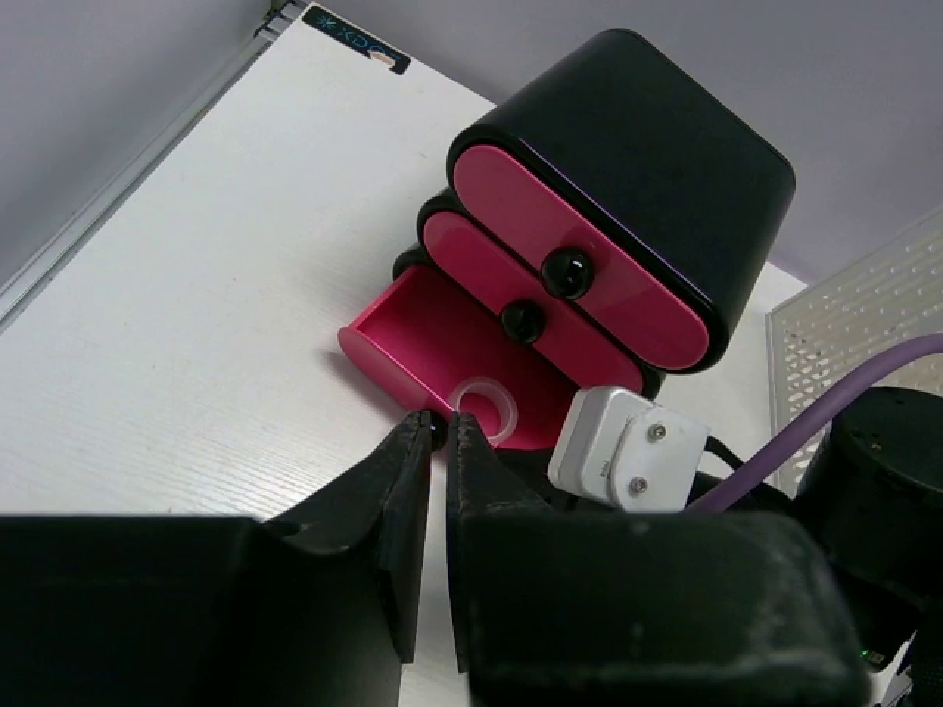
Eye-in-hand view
Prompt: I want to know how far the black knob at (x=568, y=265) is from the camera. Use a full sentence.
Response: As far as I can tell, the black knob at (x=568, y=265) is 31.6 centimetres from the camera.

Prompt: Give your best guess for how wide the black knob at (x=568, y=265) is. Use a full sentence.
Response: The width of the black knob at (x=568, y=265) is 2.8 centimetres.

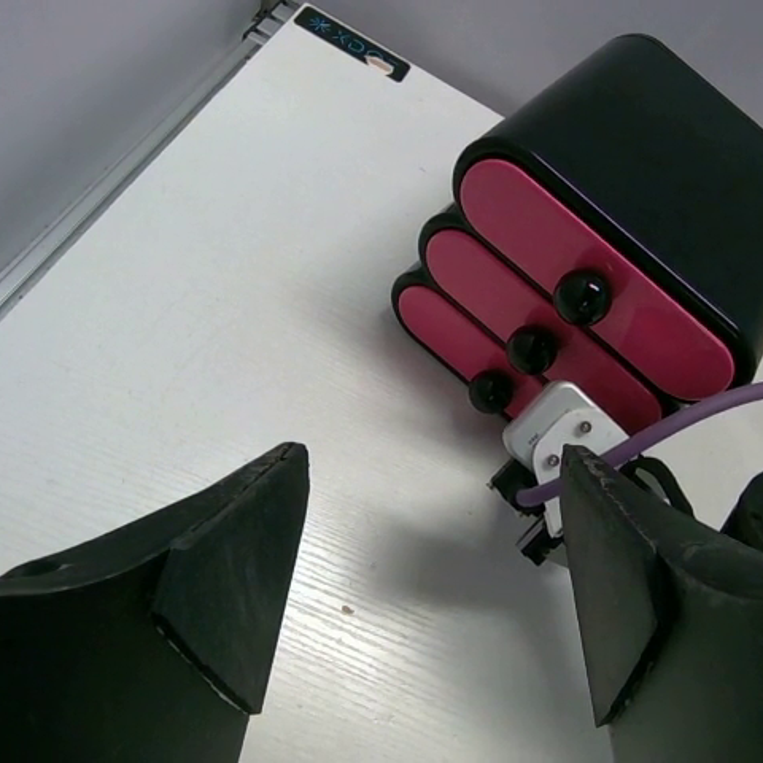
Prompt: I want to know how far the black knob at (x=584, y=293) is from the camera. Use a full sentence.
Response: As far as I can tell, the black knob at (x=584, y=293) is 31.6 centimetres from the camera.

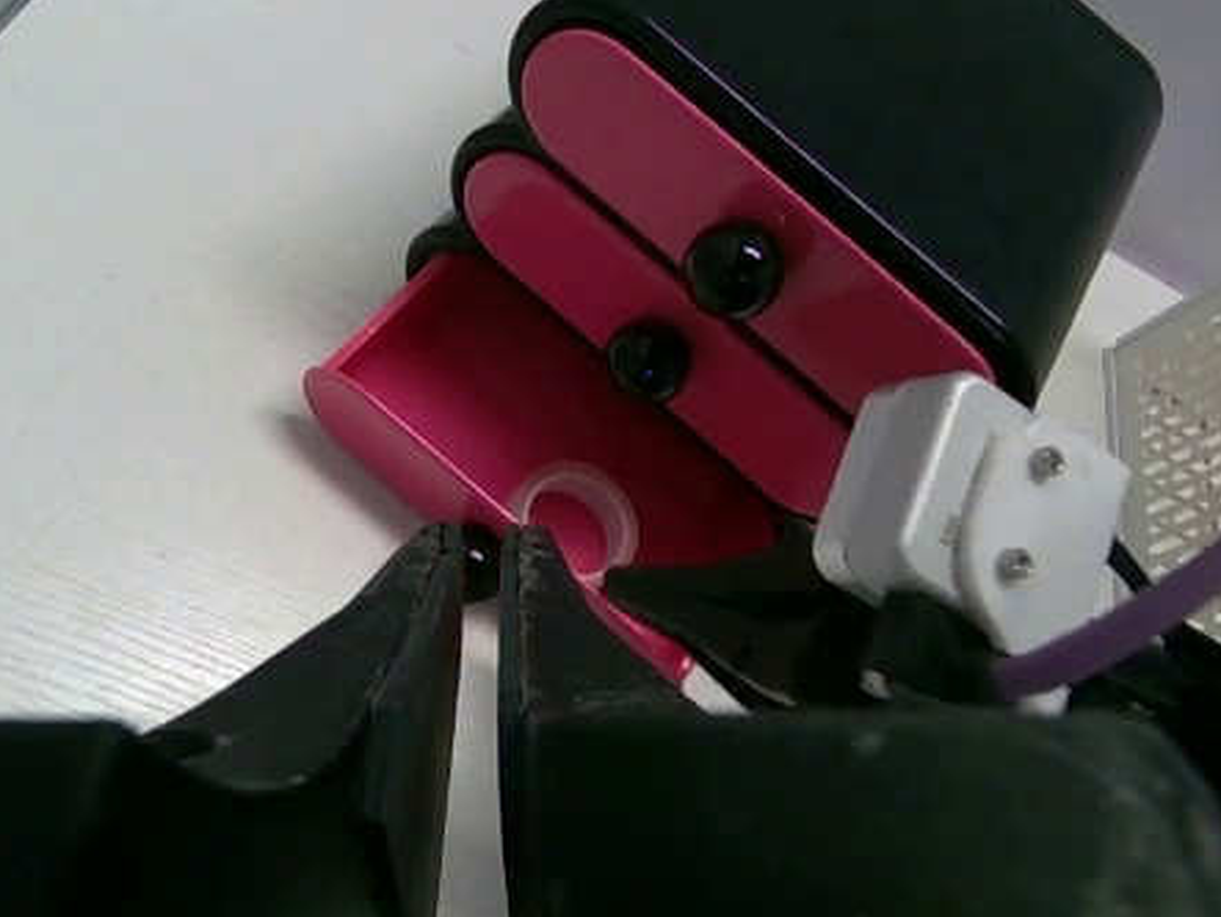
Prompt: I want to know how far the black knob at (x=736, y=263) is from the camera. Use a full sentence.
Response: As far as I can tell, the black knob at (x=736, y=263) is 31.7 centimetres from the camera.

